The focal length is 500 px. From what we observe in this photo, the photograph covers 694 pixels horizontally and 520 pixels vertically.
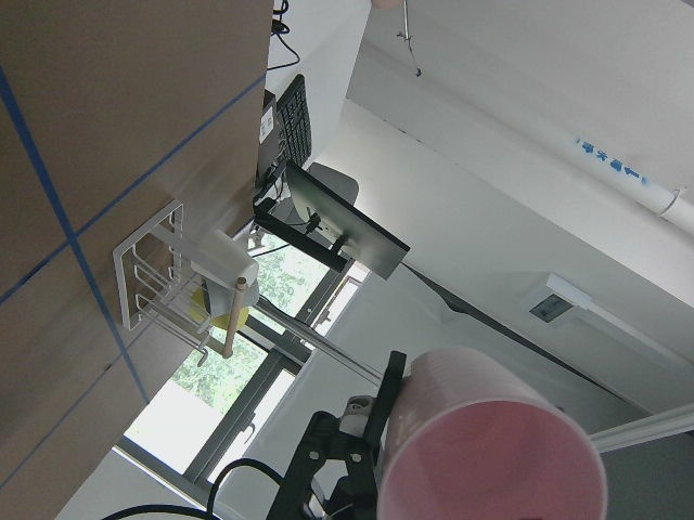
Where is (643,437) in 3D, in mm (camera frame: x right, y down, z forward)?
(558, 329, 947)

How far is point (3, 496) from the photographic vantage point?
813mm

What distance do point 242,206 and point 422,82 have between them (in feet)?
5.85

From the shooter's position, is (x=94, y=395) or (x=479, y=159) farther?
(x=479, y=159)

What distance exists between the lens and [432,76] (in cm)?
251.1

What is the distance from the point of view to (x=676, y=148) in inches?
97.95

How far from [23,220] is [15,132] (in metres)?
0.10

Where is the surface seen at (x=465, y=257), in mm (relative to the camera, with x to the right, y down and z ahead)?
(660, -31, 2814)

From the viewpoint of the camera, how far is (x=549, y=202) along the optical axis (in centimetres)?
236.9

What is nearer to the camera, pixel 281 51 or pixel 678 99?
pixel 281 51

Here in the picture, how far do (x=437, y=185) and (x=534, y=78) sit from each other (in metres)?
0.77

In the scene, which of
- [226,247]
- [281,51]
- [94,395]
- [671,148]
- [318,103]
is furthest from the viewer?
[671,148]

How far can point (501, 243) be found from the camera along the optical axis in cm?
259.3

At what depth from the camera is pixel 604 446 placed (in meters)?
1.04

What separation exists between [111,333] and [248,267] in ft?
0.91

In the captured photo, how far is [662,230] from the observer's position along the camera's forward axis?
7.951 feet

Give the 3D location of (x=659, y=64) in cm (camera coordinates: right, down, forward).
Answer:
(140.7, -89.6, 225.9)

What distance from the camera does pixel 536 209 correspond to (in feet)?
7.64

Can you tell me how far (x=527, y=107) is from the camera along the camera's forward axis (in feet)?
7.88

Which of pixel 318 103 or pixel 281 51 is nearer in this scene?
pixel 281 51

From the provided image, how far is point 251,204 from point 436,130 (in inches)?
61.42

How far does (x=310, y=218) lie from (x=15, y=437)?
0.79 meters

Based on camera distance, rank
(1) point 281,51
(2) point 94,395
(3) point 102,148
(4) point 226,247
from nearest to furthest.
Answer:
(3) point 102,148 < (4) point 226,247 < (2) point 94,395 < (1) point 281,51
